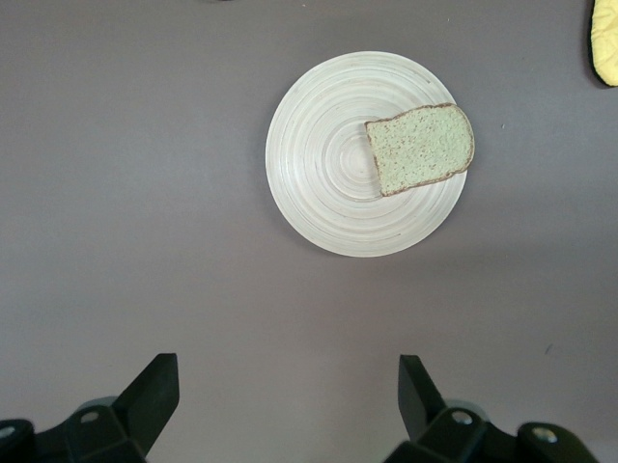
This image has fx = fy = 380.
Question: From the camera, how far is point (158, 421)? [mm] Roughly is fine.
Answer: 131

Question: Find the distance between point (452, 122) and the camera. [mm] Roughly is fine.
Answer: 529

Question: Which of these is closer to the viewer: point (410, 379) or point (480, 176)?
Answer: point (410, 379)

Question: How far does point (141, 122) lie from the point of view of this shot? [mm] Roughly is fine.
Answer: 607

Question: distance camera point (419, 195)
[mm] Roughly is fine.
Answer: 575

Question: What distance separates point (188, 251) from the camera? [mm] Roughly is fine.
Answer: 635

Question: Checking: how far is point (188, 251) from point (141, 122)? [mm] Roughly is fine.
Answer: 225

